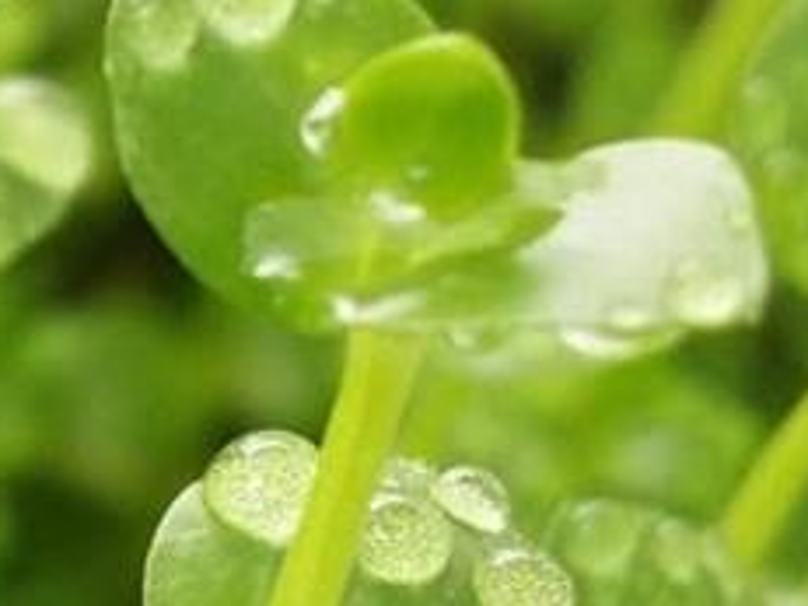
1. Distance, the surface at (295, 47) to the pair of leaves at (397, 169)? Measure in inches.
Somewhere around 0.3 in.
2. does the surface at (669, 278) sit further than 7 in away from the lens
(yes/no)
No.
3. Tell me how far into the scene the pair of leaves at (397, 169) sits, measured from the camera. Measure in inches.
It's roughly 4.9 in from the lens.
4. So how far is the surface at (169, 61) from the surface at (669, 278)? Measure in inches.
I'd say 0.6 in.
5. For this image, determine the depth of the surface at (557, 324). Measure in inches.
It's 4.8 in away.
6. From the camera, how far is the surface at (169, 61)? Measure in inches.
It's roughly 5.1 in from the lens.
